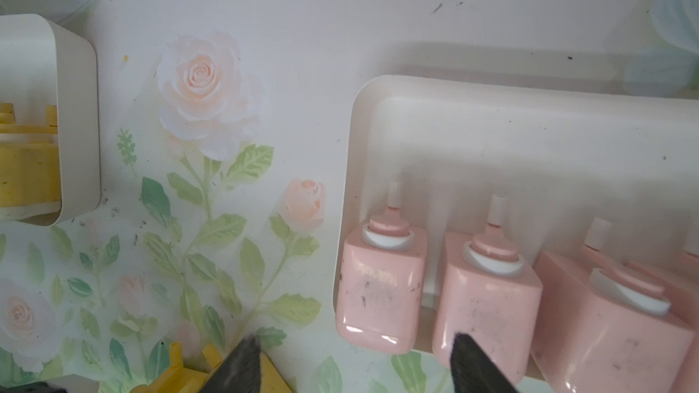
- If I'm looking through this camera, how far away is the yellow bottle-shaped pencil sharpener at (11, 176)? (Unit: meters)
= 0.261
- so is the yellow bottle-shaped pencil sharpener at (11, 176) left of the tool tip or what
= yes
